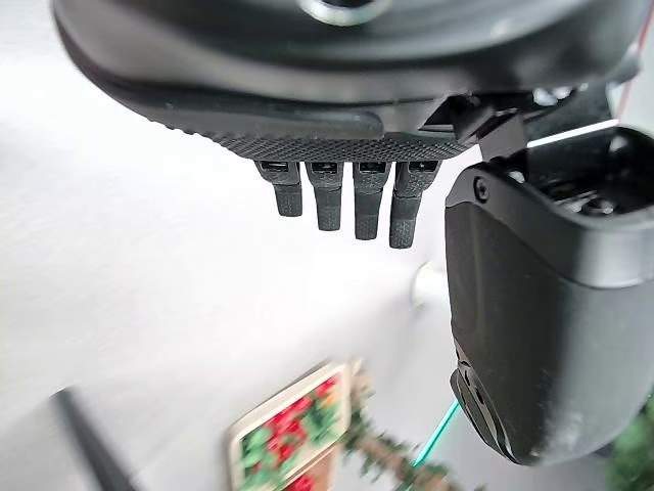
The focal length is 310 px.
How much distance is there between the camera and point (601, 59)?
47 mm

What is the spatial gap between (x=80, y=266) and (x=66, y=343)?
5.60 inches

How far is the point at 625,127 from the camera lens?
0.197 ft

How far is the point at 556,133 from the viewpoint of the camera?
5.9 centimetres

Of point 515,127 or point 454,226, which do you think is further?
point 454,226

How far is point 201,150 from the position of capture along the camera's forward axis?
0.64m

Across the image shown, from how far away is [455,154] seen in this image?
0.291 feet

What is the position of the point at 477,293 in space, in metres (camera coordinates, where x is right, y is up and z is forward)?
(0.035, -0.010, 0.082)

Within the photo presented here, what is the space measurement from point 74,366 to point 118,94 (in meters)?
0.72

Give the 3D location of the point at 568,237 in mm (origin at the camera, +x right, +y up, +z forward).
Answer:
(38, 3, 53)

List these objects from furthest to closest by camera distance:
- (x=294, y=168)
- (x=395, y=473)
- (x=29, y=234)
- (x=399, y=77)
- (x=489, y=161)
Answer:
(x=395, y=473)
(x=29, y=234)
(x=294, y=168)
(x=489, y=161)
(x=399, y=77)

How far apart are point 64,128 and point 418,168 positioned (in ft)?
2.00

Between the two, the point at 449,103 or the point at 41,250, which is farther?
the point at 41,250

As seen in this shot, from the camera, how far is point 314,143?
0.290 feet

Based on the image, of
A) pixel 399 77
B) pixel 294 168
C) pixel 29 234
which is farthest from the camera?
pixel 29 234

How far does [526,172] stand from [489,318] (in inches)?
1.44

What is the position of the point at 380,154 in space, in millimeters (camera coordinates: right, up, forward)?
(11, 30, 92)

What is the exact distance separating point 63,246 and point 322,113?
2.119ft

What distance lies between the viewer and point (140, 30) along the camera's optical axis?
0.153 feet

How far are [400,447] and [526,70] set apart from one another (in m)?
1.30

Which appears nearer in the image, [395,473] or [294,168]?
[294,168]

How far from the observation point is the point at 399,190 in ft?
0.44

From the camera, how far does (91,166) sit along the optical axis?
20.12 inches
